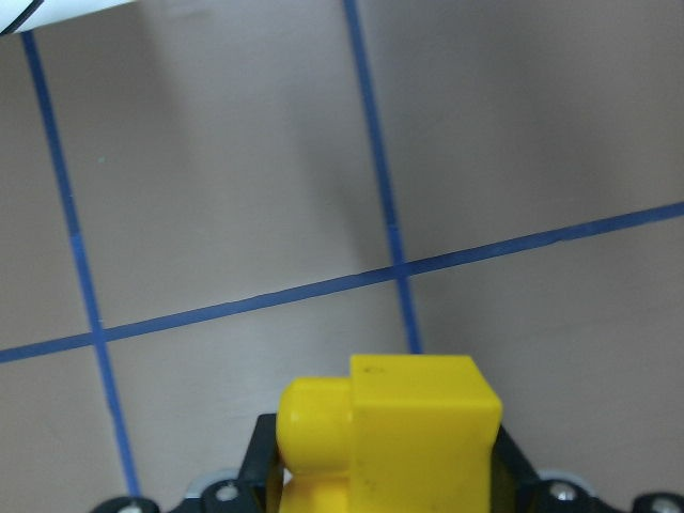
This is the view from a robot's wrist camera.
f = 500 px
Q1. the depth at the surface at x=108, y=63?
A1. 37.9 centimeters

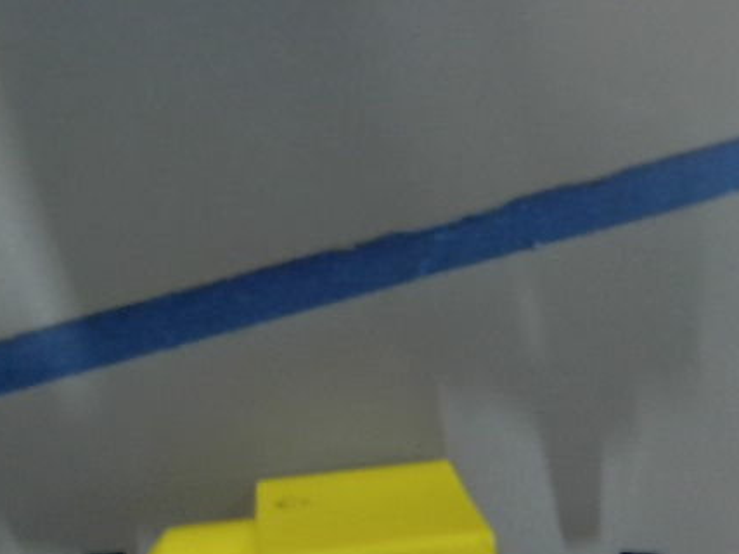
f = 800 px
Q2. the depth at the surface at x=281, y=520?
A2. 13.9 centimeters

